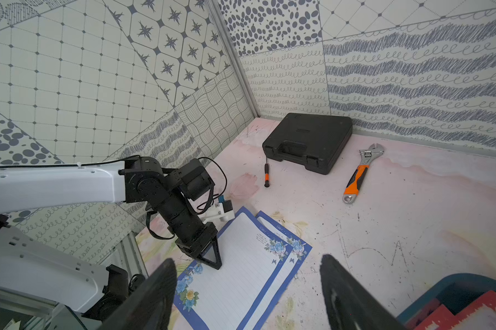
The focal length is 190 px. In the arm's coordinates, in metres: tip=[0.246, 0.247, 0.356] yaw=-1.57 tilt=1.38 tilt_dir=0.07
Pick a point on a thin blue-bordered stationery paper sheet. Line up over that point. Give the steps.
Thin blue-bordered stationery paper sheet: pixel (227, 298)
Going straight down, the gripper lands: below the picture
Error right in the picture ≈ -0.177 m
Error up in the picture ≈ 0.103 m
Picture right, in the arm's axes = (cos(yaw), sin(yaw)) = (cos(-1.57), sin(-1.57)) = (0.001, -1.000)
Picture up, in the arm's axes = (-sin(yaw), cos(yaw)) = (1.000, 0.001)
Move = error right * picture right + error up * picture up = -0.177 * (0.001, -1.000) + 0.103 * (1.000, 0.001) = (0.103, 0.177) m
Target = tip + move = (0.246, 0.247) + (0.103, 0.177) = (0.349, 0.424) m
Length of the move = sqrt(0.103^2 + 0.177^2) = 0.205 m
Lined up already (within 0.02 m)? 0.205 >= 0.02, so no
